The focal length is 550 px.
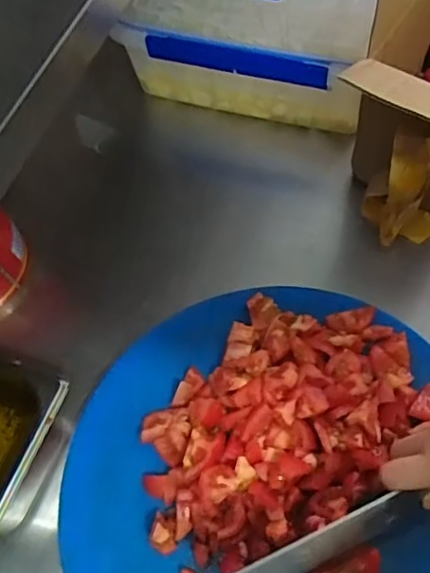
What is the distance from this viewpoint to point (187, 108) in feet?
2.658

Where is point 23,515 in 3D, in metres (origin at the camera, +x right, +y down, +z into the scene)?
(-0.190, 0.230, 0.560)

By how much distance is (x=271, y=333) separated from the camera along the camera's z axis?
54.9 centimetres

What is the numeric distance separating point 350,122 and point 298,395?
0.400m

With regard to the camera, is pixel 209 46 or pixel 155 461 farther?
pixel 209 46

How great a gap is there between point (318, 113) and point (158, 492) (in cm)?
50.7

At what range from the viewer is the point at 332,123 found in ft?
2.397

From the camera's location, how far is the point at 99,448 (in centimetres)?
54.3

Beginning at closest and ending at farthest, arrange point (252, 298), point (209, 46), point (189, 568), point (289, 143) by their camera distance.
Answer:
point (189, 568) → point (252, 298) → point (209, 46) → point (289, 143)

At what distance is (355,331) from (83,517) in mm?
318

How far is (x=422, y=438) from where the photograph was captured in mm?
376

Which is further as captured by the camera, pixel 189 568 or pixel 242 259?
pixel 242 259

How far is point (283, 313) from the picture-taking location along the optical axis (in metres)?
0.563

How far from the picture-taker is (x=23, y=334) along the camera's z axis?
651 millimetres

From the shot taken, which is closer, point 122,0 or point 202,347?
point 202,347

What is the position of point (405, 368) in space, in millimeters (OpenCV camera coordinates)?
(192, 83, 531)

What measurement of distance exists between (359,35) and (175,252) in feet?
1.128

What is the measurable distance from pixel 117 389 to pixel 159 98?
17.66 inches

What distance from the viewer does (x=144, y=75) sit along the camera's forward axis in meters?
0.785

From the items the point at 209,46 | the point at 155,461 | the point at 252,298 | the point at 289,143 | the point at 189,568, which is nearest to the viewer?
the point at 189,568

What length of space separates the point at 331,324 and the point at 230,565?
0.820 feet

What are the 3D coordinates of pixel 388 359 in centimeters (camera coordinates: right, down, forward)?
(17.5, 7.4, 53.4)

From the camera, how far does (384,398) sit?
0.505 m
